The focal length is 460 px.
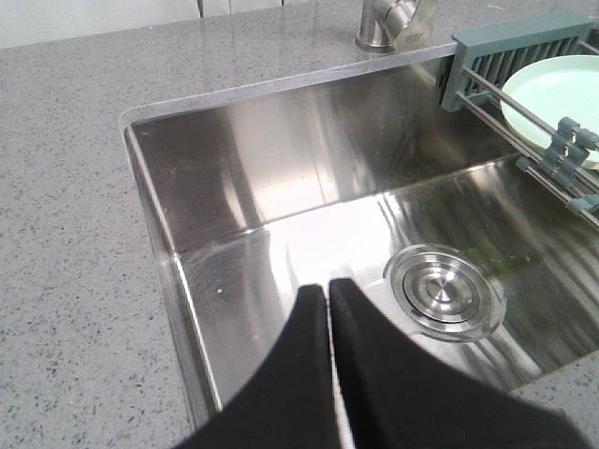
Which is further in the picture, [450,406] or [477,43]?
[477,43]

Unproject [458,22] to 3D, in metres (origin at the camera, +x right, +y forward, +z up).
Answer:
(0.221, 0.599, 0.234)

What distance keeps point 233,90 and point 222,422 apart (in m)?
0.427

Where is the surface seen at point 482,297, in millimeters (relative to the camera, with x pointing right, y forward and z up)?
(241, 572, -117)

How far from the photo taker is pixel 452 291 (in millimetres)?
578

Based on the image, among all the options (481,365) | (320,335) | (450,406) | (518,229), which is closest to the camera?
(450,406)

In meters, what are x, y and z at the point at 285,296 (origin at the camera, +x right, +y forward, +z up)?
(-0.002, 0.568, -0.115)

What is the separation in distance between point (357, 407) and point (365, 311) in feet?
0.068

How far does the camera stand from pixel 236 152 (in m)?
0.525

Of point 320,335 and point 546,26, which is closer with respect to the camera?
point 320,335

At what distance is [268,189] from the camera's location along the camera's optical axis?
604 millimetres

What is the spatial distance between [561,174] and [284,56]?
301mm

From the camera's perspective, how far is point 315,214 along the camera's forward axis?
65.3cm

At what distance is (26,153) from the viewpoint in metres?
0.371

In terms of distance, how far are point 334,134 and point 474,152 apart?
0.780ft

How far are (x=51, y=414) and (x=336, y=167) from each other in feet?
1.520

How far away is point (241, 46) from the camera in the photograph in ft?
1.687

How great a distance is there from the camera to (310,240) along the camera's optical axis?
62.4 cm

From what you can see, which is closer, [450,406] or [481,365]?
[450,406]

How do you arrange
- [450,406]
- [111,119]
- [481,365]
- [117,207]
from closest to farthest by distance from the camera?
[450,406], [117,207], [111,119], [481,365]

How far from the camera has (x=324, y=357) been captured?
83mm

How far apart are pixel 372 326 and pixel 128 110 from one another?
39.2cm

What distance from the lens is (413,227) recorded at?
641 mm
